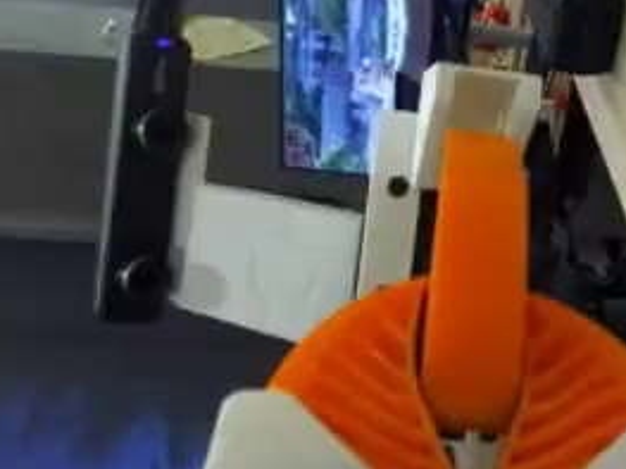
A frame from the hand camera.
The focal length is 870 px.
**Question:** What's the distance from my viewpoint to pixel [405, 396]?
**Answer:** 0.13 m

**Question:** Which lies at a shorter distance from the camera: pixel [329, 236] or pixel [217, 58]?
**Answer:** pixel [329, 236]

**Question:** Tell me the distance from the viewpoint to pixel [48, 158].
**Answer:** 3.42 m

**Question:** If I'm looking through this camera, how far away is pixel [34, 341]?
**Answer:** 3.17 m

